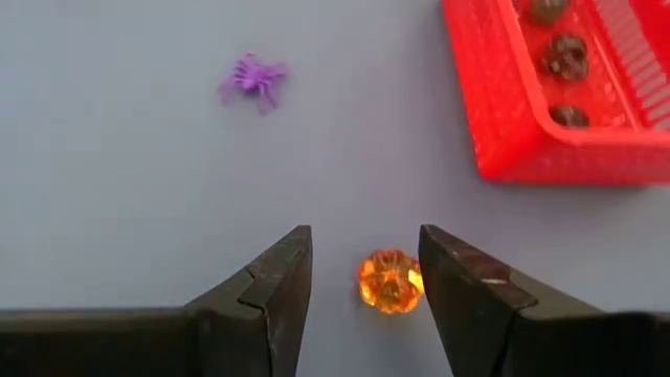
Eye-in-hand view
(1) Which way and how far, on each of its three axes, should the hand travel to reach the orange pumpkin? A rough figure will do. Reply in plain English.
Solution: I'd say 10 mm right, 16 mm down and 3 mm forward.
